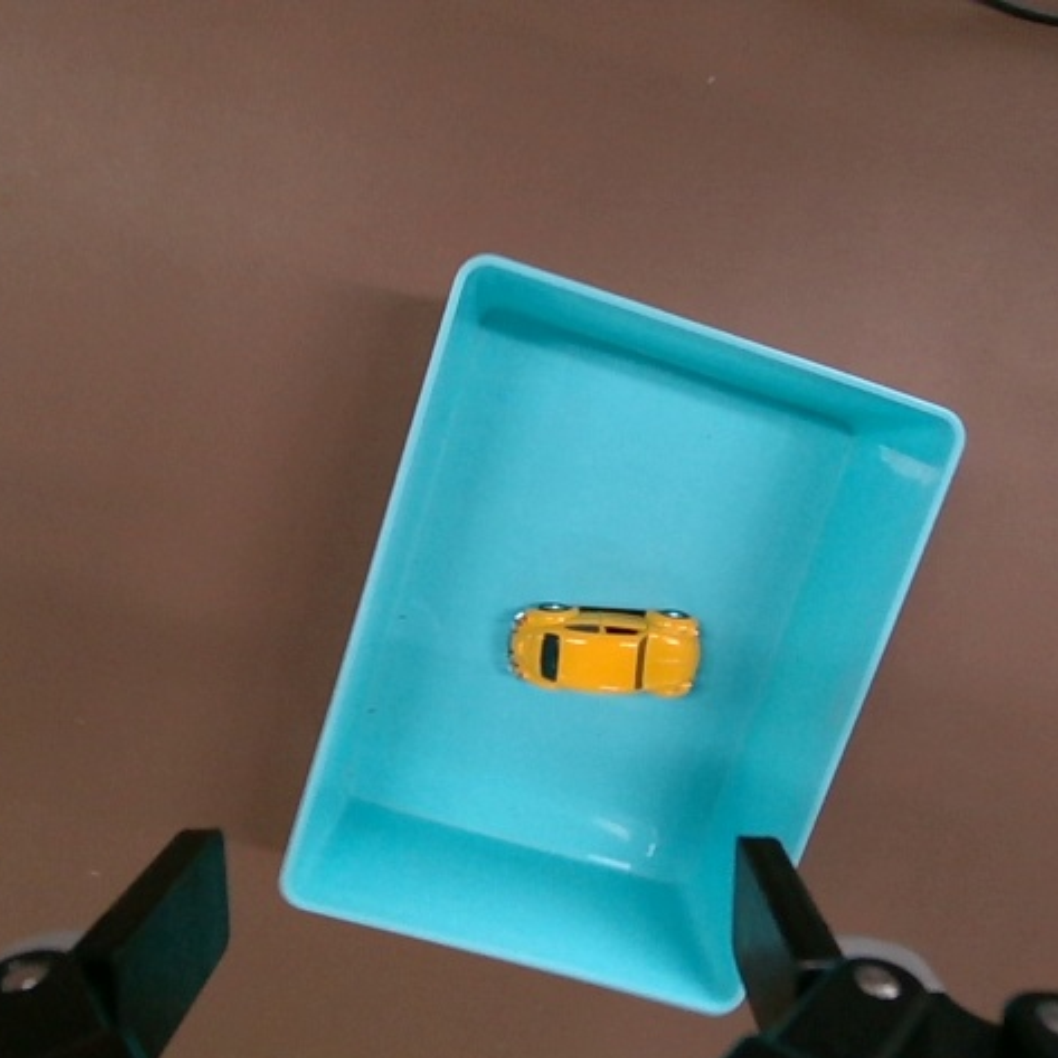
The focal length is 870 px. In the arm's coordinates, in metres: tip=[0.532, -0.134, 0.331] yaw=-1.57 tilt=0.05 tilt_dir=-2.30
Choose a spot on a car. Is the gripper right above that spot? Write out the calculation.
Car: pixel (605, 649)
Going straight down, the gripper lands at: (498, 558)
Gap right in the image ≈ 0.057 m
Gap up in the image ≈ -0.044 m
Image right, in the arm's axes = (cos(yaw), sin(yaw)) = (cos(-1.57), sin(-1.57)) = (0.001, -1.000)
Image up, in the arm's axes = (-sin(yaw), cos(yaw)) = (1.000, 0.001)
Move = gap right × image right + gap up × image up = 0.057 × (0.001, -1.000) + (-0.044) × (1.000, 0.001) = (-0.044, -0.057) m
Target = tip + move = (0.532, -0.134) + (-0.044, -0.057) = (0.488, -0.191) m
Length of the move = √((-0.044)² + (-0.057)²) = 0.072 m
Lined up (within 0.02 m)? 0.072 ≥ 0.02, so no
